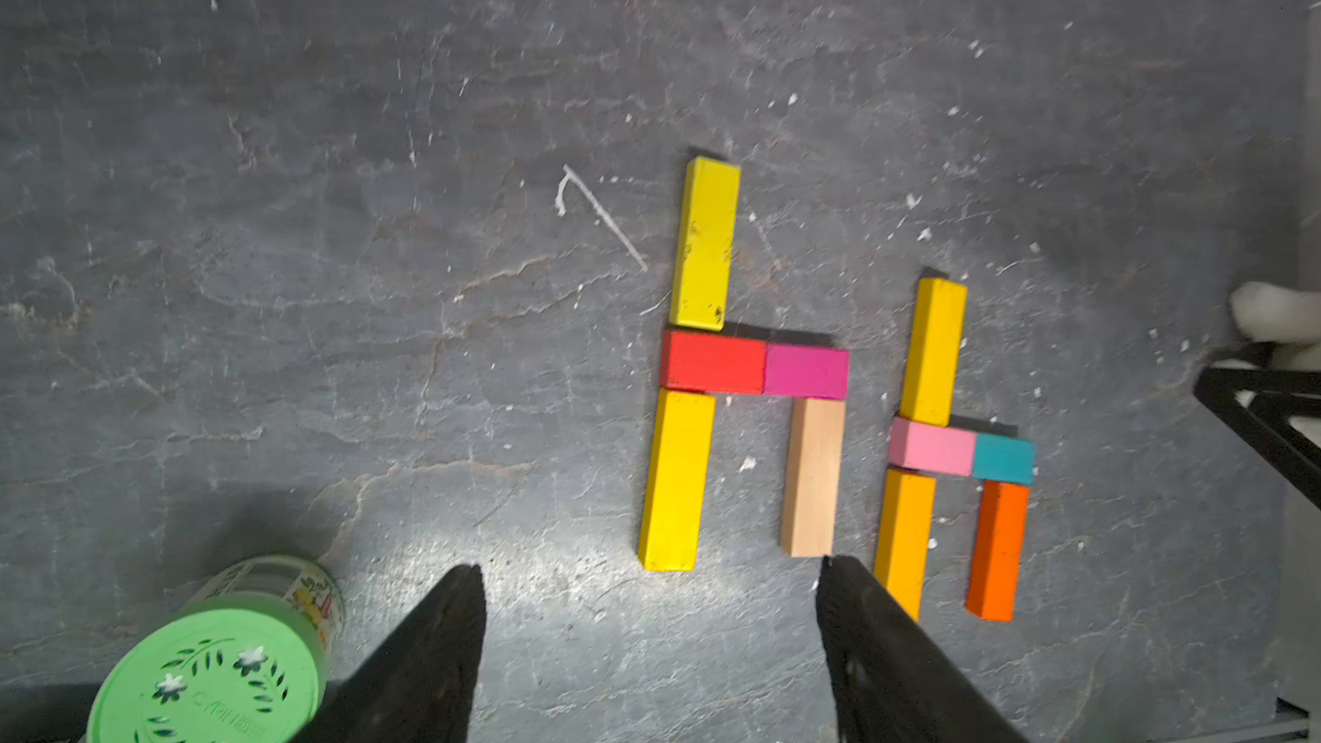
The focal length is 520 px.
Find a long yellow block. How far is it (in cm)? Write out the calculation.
Location: (683, 411)
Opposite edges: (648, 478), (704, 486)
Apparent size = sqrt((704 - 648)^2 + (486 - 478)^2) = 57 px
Physical size: about 3.2 cm
Depth = focal length * physical size / apparent size = 520 * 3.2 / 57 = 29.2 cm
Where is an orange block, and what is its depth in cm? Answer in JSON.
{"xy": [1006, 498], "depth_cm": 36.3}
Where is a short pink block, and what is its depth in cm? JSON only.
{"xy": [935, 450], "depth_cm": 33.9}
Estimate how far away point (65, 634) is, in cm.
20.8
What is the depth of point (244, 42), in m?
0.23
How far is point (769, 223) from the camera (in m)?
0.32
